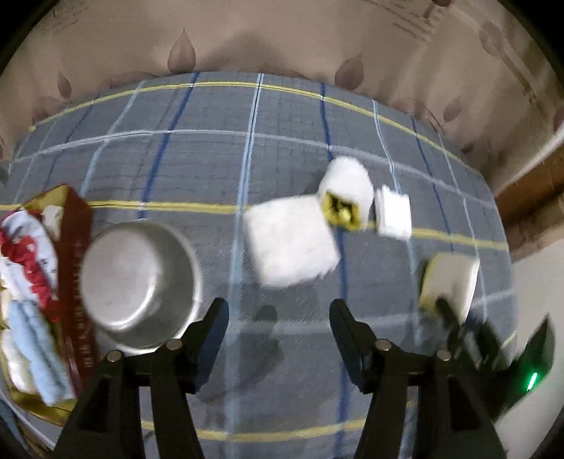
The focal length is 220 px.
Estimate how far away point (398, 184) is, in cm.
26.8
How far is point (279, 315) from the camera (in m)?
0.18
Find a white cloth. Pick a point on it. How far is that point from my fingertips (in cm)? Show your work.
Where the fingertips would meet: at (277, 299), depth ~ 13.1 cm
White cloth: at (292, 247), depth ~ 17.7 cm
Forward = object depth - fingertip depth = 17.7 - 13.1 = 4.6 cm
Right of the fingertips ~ 1.2 cm
Down from the fingertips ~ -3.1 cm
Straight-line distance = sqrt(forward**2 + right**2 + down**2) = sqrt(4.6**2 + 1.2**2 + (-3.1)**2) = 5.7 cm
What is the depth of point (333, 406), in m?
0.16
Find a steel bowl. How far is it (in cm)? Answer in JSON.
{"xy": [140, 273], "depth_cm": 13.4}
